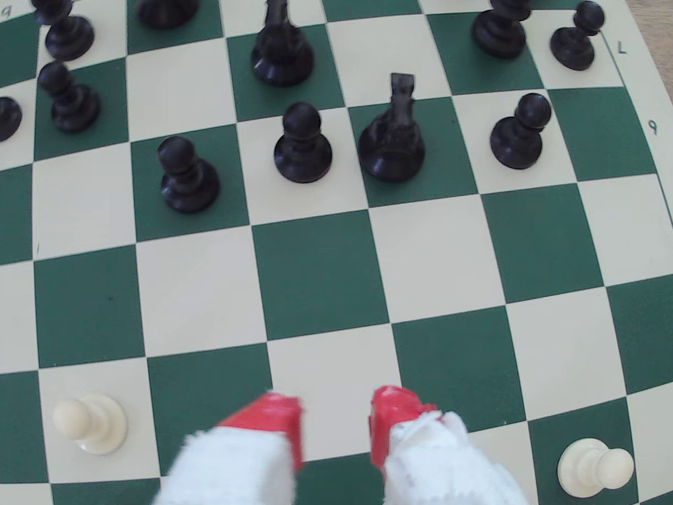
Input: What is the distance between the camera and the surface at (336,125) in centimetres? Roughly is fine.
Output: 22 cm
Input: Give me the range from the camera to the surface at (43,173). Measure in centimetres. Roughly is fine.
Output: 22 cm
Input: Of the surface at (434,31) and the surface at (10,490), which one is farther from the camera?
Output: the surface at (434,31)
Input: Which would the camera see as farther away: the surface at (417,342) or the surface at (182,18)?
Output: the surface at (182,18)
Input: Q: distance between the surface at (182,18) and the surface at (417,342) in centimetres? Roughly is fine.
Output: 15 cm
